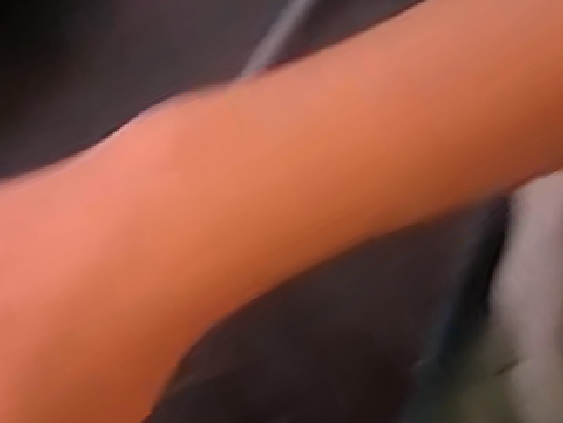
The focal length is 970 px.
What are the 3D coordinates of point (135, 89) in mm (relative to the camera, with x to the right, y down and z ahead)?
(-74, -61, 483)

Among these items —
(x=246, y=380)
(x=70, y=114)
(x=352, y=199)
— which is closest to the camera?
(x=352, y=199)

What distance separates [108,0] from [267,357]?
0.212 m

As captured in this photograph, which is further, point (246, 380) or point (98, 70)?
point (98, 70)

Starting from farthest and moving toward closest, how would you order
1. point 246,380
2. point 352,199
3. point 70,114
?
point 70,114 > point 246,380 > point 352,199

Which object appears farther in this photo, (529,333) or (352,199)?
(529,333)

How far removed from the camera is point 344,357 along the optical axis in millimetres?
381

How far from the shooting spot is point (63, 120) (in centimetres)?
46.6

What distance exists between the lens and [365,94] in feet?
0.903

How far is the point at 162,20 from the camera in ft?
1.605

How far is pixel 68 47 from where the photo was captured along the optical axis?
0.476 m

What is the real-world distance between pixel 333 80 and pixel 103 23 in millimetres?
240

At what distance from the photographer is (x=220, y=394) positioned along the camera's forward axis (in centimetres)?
37.0

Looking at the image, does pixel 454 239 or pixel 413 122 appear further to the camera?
pixel 454 239

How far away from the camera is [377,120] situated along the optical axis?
274 millimetres

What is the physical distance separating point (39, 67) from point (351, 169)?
0.249m

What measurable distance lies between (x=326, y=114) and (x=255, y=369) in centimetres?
13.7

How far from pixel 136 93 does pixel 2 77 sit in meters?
0.067

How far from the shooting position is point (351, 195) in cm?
27.1

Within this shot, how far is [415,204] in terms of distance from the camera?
0.275 meters

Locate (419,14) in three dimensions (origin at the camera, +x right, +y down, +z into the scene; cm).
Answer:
(4.0, -5.8, 28.6)

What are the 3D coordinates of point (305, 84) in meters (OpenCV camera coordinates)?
(0.007, -0.036, 0.272)

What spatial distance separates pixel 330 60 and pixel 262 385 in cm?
14.7
